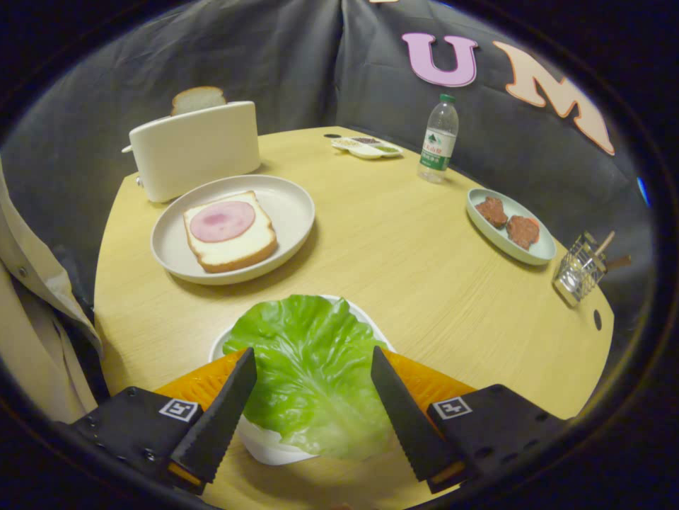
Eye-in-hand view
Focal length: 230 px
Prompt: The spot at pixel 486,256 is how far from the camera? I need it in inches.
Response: Approx. 11.6 inches.

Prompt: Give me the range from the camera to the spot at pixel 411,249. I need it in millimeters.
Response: Approx. 294 millimeters.

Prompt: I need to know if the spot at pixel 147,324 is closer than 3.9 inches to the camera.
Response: No.

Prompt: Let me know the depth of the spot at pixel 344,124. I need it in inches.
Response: Approx. 33.0 inches.

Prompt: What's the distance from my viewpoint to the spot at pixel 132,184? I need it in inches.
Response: Approx. 15.4 inches.

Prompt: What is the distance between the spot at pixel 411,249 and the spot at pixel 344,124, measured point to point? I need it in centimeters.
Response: Approx. 83.1 centimeters.

